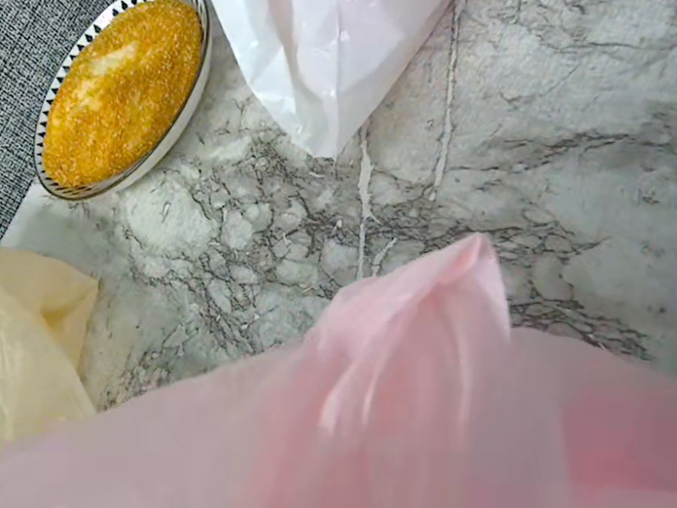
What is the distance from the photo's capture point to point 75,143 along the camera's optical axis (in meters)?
0.512

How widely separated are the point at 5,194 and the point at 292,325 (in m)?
0.451

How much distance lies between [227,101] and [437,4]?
19.7 cm

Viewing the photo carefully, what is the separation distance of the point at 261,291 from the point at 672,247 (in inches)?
9.17

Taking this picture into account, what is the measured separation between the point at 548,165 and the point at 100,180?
0.342 meters

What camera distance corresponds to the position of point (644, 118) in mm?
371

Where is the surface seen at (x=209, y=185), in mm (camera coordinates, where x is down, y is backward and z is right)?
(-51, -507, -106)

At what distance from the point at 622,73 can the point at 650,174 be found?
62 millimetres

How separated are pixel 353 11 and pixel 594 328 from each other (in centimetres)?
19.8

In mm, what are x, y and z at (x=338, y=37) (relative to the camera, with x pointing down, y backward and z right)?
(-114, -379, -4)

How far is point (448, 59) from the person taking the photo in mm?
446

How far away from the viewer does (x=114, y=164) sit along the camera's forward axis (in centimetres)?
51.6

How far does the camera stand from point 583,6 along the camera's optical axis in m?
0.416

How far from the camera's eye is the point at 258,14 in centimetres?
37.7

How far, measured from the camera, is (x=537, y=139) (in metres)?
0.393

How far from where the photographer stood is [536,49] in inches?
16.51

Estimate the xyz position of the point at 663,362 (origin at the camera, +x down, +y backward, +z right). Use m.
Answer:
(0.045, -0.318, 0.140)

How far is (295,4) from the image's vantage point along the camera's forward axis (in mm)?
379
